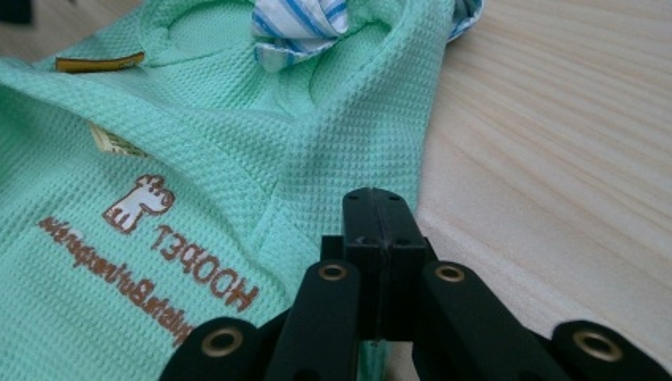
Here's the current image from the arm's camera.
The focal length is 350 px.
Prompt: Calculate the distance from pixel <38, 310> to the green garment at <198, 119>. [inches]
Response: About 2.7 in.

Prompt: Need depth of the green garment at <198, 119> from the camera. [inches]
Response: About 4.1 in.

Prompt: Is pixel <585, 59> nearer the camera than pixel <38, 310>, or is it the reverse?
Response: Pixel <38, 310>.

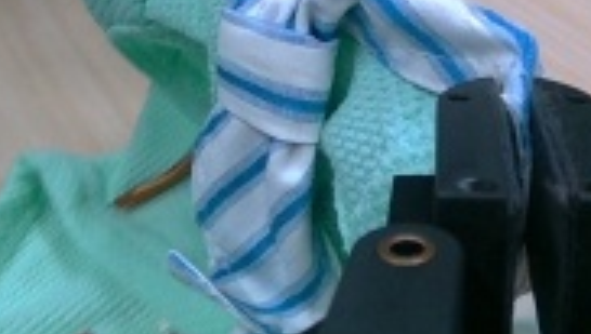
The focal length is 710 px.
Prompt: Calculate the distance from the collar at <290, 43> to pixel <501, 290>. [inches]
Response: About 1.9 in.

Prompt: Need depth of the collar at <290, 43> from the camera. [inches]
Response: About 4.1 in.

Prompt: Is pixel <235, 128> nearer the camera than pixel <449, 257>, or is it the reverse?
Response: Pixel <449, 257>.

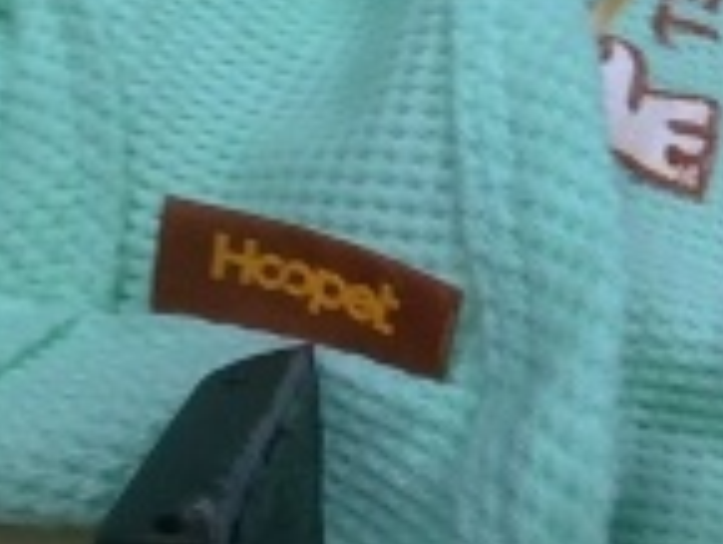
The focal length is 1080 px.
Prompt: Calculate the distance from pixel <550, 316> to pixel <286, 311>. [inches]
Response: About 0.9 in.

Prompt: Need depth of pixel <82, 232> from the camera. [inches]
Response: About 4.1 in.

